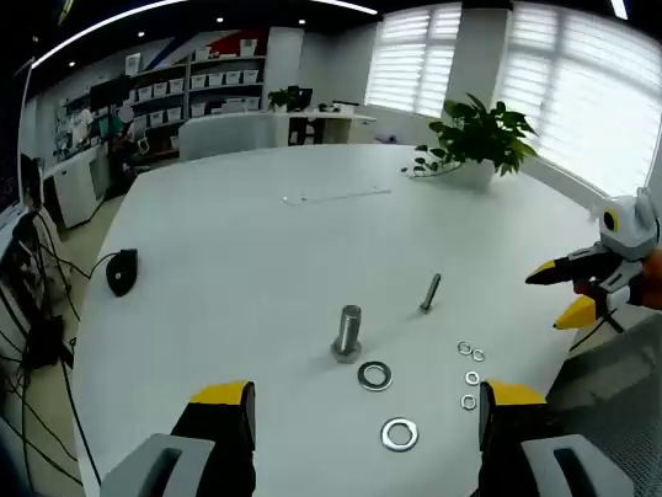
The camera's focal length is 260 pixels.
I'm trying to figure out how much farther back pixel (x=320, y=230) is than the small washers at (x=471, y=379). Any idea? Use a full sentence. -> With the small washers at (x=471, y=379) set to zero depth, pixel (x=320, y=230) sits at 0.248 m.
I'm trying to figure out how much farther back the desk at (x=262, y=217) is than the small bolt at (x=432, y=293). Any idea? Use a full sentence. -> With the small bolt at (x=432, y=293) set to zero depth, the desk at (x=262, y=217) sits at 0.208 m.
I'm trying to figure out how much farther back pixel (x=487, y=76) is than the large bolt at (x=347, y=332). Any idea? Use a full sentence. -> With the large bolt at (x=347, y=332) set to zero depth, pixel (x=487, y=76) sits at 1.748 m.
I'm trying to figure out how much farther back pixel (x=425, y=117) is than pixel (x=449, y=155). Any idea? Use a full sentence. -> With pixel (x=449, y=155) set to zero depth, pixel (x=425, y=117) sits at 2.114 m.
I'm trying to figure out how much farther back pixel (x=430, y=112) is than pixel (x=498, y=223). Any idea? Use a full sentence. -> With pixel (x=498, y=223) set to zero depth, pixel (x=430, y=112) sits at 2.257 m.
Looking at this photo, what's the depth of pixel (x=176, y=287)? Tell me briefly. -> The distance from the camera to pixel (x=176, y=287) is 0.331 m.
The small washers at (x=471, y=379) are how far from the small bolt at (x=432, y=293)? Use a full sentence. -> The distance from the small bolt at (x=432, y=293) to the small washers at (x=471, y=379) is 0.120 m.
